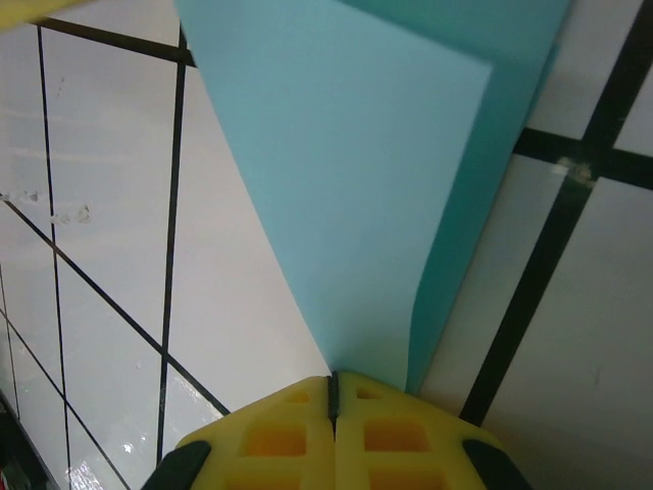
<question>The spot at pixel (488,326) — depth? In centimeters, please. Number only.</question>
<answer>7.0</answer>
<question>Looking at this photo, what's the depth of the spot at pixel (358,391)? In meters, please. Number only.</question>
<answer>0.081</answer>
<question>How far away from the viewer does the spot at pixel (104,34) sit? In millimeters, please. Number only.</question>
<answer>130</answer>
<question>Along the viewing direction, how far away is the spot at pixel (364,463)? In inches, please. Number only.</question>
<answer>2.2</answer>
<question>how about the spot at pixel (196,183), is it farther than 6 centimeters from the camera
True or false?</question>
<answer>True.</answer>
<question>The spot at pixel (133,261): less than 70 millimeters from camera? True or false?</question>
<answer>False.</answer>
